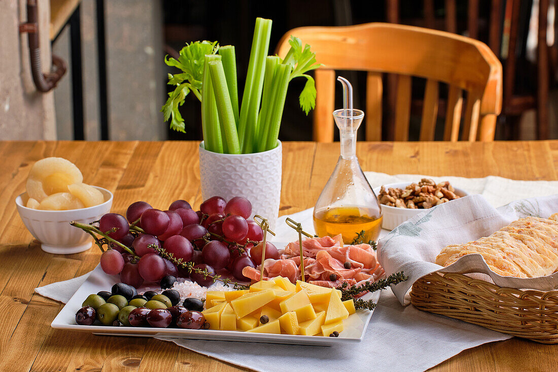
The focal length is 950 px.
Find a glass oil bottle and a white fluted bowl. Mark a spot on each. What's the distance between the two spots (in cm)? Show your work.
Glass oil bottle: at (348, 185), depth ≈ 123.0 cm
White fluted bowl: at (61, 226), depth ≈ 123.0 cm
Gap in the image plane ≈ 37.5 cm
Depth gap = 123.0 − 123.0 = 0.0 cm
Distance = √(gap in the image plane² + depth gap²) = √(37.5² + 0.0²) = 37.5 cm
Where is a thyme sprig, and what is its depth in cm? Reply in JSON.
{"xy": [195, 270], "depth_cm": 111.2}
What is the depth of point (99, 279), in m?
1.127
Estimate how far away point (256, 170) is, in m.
1.244
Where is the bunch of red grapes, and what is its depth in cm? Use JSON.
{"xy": [184, 241], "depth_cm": 112.8}
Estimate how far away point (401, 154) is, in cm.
167.4
